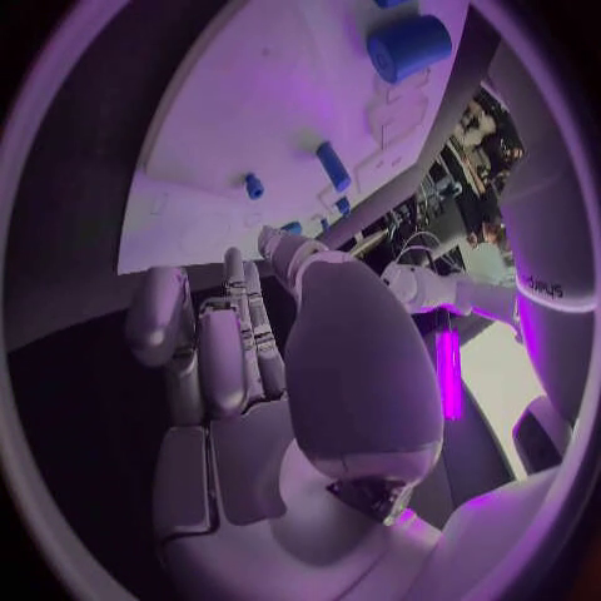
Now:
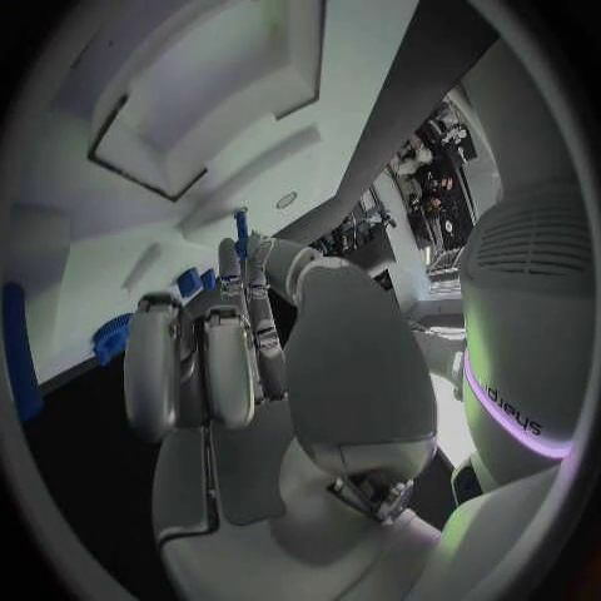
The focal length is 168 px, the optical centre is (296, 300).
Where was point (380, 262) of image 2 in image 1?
[451, 235]
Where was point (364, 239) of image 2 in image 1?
[435, 213]
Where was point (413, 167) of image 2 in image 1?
[479, 137]
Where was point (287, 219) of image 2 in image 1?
[389, 176]
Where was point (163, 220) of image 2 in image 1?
[357, 158]
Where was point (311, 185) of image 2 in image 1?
[406, 154]
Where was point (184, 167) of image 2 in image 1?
[389, 138]
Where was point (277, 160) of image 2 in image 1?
[400, 140]
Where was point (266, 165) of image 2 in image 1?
[396, 142]
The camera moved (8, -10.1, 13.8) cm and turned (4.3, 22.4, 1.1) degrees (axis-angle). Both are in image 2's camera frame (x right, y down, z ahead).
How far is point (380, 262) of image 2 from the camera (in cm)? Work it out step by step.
Same point in image 1: (451, 235)
Lens distortion: too large to triangulate
Estimated depth ≈ 139.5 cm
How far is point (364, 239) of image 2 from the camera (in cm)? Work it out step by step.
Same point in image 1: (435, 213)
Lens distortion: too large to triangulate
Estimated depth ≈ 141.7 cm
